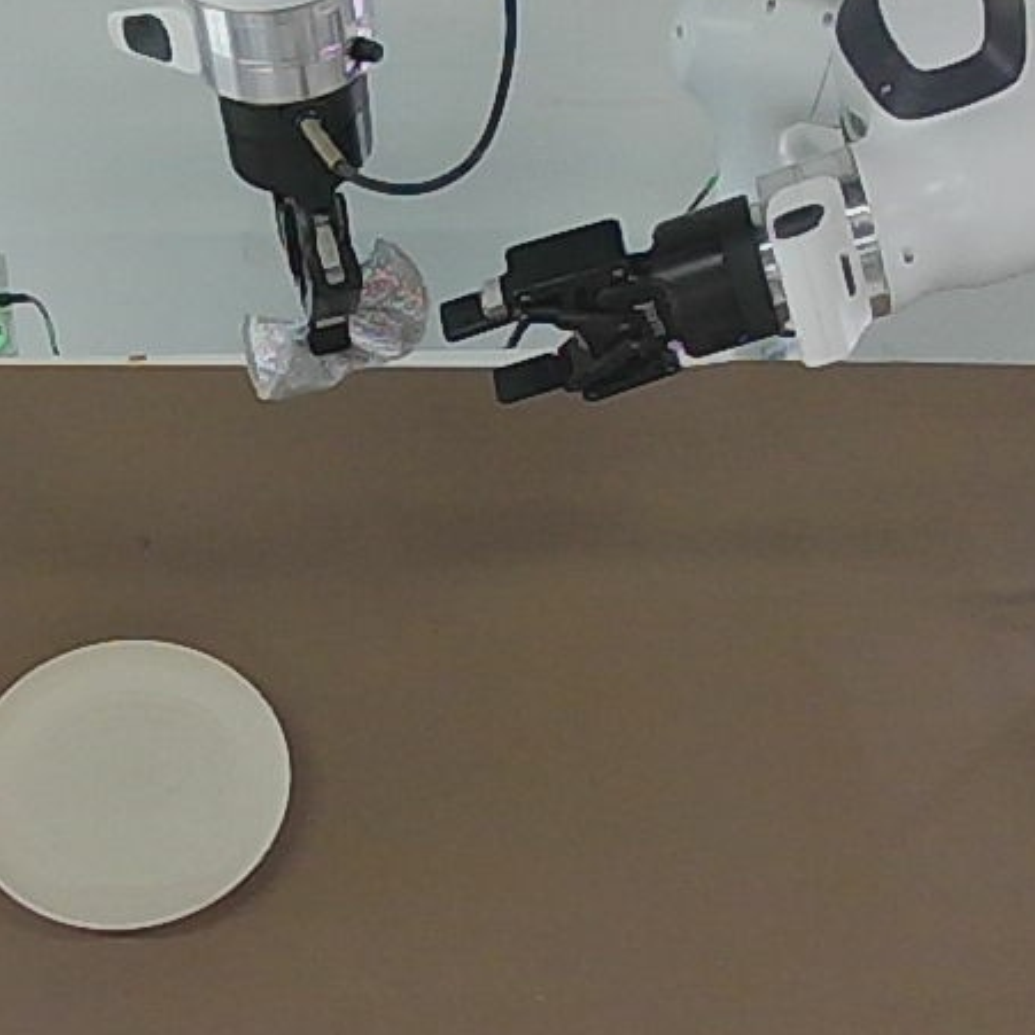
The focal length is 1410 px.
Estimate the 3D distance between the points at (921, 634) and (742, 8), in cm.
51.9
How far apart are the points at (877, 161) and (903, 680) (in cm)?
48.9
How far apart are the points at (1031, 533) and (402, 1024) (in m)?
0.668
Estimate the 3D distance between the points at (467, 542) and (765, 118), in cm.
43.6
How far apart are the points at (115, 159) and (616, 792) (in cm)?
116.9
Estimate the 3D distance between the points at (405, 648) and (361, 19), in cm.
51.8
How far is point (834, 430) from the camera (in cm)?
120.7
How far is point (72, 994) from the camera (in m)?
0.907
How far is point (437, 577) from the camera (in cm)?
111.1
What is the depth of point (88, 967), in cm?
92.0
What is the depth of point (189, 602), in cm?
109.4
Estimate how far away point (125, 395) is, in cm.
122.2
